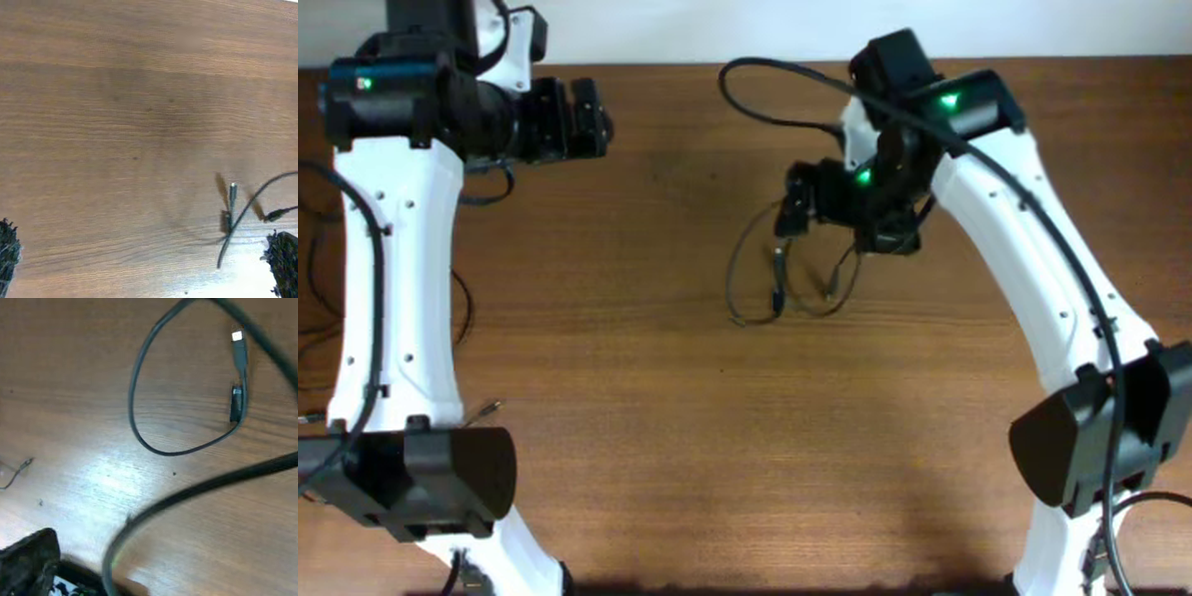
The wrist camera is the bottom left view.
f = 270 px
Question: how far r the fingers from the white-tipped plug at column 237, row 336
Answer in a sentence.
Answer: That's about 20.2 cm.

